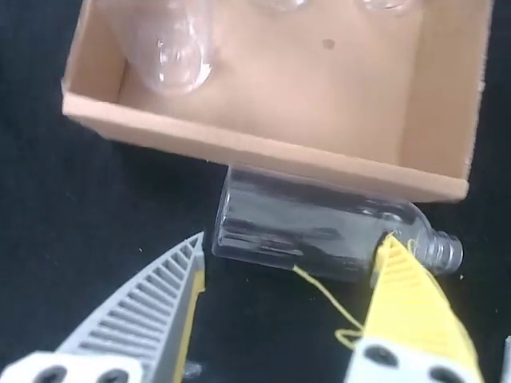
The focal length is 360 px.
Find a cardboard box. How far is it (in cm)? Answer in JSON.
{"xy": [373, 112], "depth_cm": 19.2}
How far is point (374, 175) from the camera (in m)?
0.136
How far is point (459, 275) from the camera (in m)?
0.193
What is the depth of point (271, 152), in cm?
13.1
